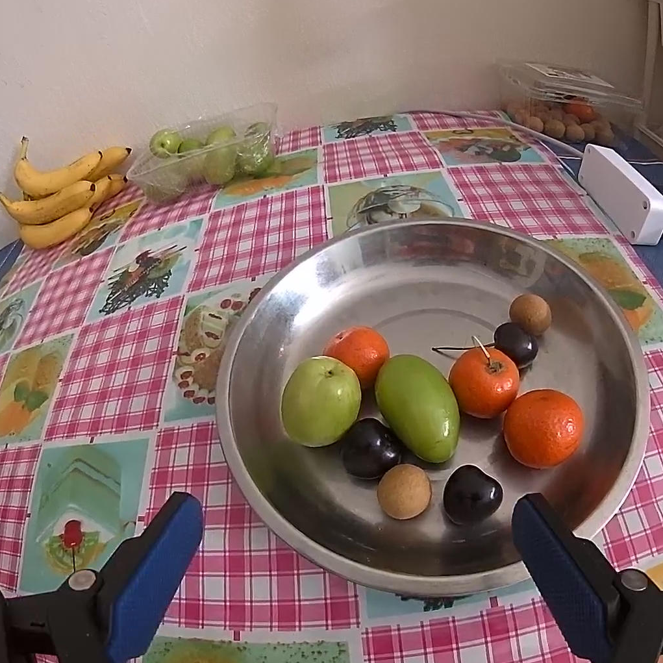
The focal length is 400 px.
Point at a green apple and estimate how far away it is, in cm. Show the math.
Pixel: (322, 389)
Opposite edges: (305, 445), (336, 360)
Size in pixels = √((336 − 305)² + (445 − 360)²) = 90 px
Actual size ≈ 4.2 cm
Distance = focal length × actual size ÷ size in pixels = 400 × 4.2 ÷ 90 = 18.7 cm
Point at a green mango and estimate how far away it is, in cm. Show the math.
Pixel: (415, 399)
Opposite edges: (385, 363), (455, 448)
Size in pixels = √((455 − 385)² + (448 − 363)²) = 110 px
Actual size ≈ 5.3 cm
Distance = focal length × actual size ÷ size in pixels = 400 × 5.3 ÷ 110 = 19.3 cm
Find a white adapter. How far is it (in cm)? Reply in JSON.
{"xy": [617, 187], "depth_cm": 26.1}
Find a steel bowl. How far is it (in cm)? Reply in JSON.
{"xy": [426, 284], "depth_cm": 26.0}
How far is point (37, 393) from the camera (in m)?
0.273
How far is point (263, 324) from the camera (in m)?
0.232
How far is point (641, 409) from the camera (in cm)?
15.7
